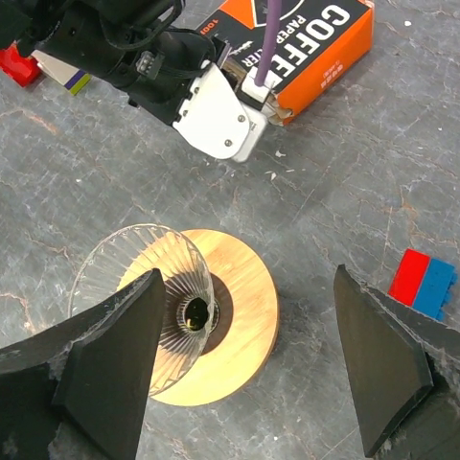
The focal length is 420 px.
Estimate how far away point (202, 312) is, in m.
0.29
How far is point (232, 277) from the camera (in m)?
0.28
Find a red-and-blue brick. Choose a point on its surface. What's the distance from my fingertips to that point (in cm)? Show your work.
Where the fingertips would meet: pixel (248, 278), depth ≈ 15.0 cm
Red-and-blue brick: pixel (425, 277), depth ≈ 31.9 cm
Ahead = object depth − fingertip depth = 31.9 − 15.0 = 16.9 cm
Right of the fingertips ≈ 13.5 cm
Down from the fingertips ≈ 1.9 cm
Straight-line distance = √(ahead² + right² + down²) = √(16.9² + 13.5² + 1.9²) = 21.7 cm
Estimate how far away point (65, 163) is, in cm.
47.6
